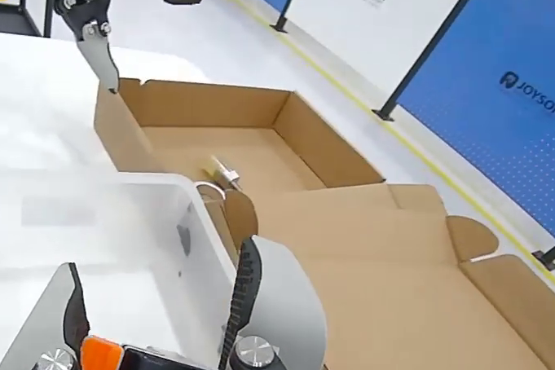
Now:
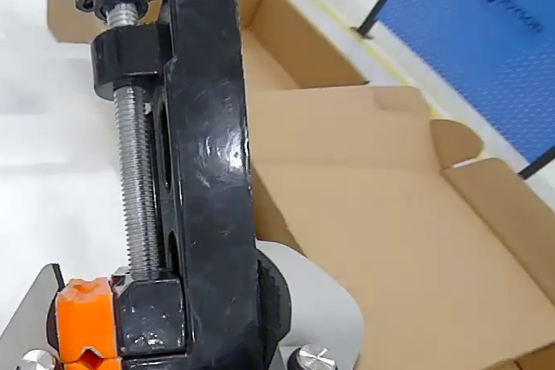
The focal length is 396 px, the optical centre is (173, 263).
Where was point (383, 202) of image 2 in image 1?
[399, 296]
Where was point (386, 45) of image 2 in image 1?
[407, 126]
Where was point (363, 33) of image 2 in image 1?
[384, 116]
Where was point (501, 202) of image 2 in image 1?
[519, 297]
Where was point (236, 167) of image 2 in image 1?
moved
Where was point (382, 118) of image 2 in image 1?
[398, 213]
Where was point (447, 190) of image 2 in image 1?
[463, 283]
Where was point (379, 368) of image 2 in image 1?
out of view
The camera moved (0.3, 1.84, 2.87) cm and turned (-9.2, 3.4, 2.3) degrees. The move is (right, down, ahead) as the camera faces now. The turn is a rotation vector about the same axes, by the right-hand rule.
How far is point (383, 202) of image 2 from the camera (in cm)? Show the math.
Same point in image 1: (399, 296)
Lens distortion: too large to triangulate
Depth ≈ 34.5 cm
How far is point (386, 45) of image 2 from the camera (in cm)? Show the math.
Same point in image 1: (407, 126)
Lens distortion: too large to triangulate
Depth ≈ 228.7 cm
